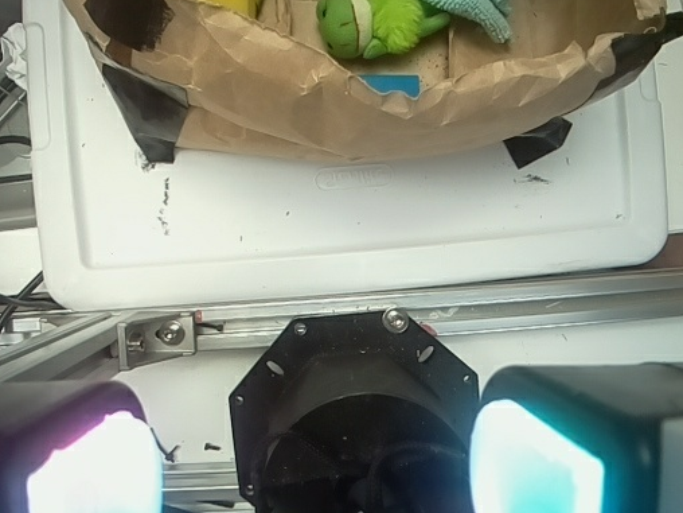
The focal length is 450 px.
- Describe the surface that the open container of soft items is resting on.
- It is resting on a smooth plastic lid with rounded corners and a few dark scuff marks.
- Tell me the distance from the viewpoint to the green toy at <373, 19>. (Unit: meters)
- 0.259 m
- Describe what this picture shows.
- A camera looks down past two glowing gripper fingers and a black mount at metal rails and a white plastic lid, on which sits a taped brown paper bag holding a fuzzy green toy, a blue cloth and other items.
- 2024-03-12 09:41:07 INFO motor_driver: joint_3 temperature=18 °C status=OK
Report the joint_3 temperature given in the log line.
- The joint_3 temperature is 18 °C.
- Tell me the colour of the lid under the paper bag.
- The lid is white.
